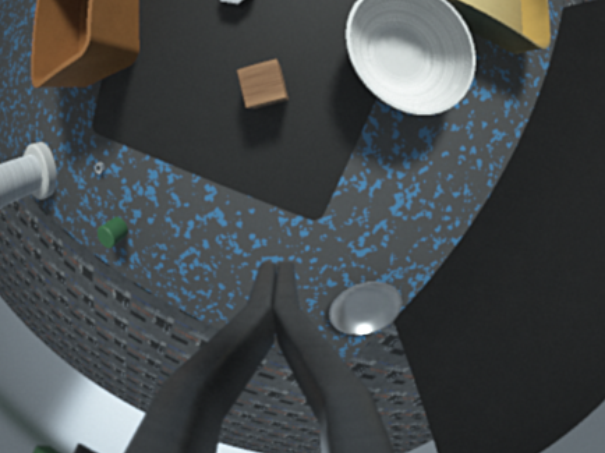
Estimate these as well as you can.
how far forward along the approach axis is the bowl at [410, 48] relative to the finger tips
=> 0.145 meters or so.
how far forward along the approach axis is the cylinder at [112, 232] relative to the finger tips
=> 0.130 meters or so.
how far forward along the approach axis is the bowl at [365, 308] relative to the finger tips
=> 0.147 meters or so.
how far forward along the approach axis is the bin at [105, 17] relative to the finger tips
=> 0.097 meters or so.
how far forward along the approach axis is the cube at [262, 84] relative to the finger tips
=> 0.119 meters or so.
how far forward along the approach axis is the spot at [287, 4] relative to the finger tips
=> 0.153 meters or so.
